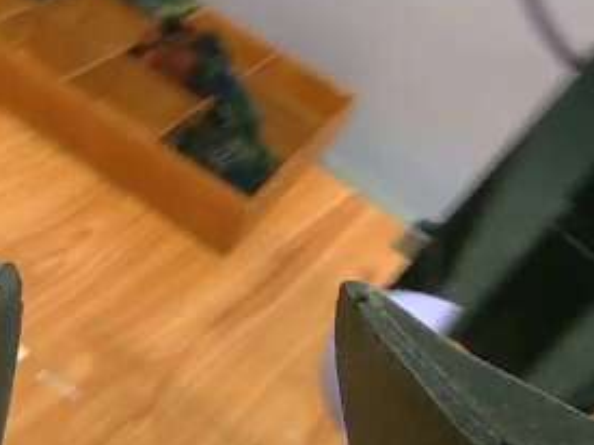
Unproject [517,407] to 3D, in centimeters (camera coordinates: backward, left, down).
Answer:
(-9.4, -2.3, 1.9)

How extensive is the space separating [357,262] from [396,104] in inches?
8.11

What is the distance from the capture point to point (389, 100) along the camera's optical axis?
0.83m

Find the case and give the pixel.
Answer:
(422, 312)

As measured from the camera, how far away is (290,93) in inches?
32.24

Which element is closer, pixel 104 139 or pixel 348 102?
pixel 104 139

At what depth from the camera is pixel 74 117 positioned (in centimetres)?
61.1

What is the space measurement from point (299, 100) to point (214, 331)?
0.33 m

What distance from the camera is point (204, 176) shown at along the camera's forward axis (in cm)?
59.4

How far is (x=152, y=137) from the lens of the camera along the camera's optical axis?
0.60 meters

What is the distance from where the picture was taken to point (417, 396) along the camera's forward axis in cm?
9.7

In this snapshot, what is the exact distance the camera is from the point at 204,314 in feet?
1.85

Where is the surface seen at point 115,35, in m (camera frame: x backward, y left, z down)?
(-0.727, 0.161, -0.166)

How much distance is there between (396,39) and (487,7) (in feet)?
0.28

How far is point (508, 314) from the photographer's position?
260 millimetres

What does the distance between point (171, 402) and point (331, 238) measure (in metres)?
0.25

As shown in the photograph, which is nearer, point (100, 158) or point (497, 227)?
point (497, 227)
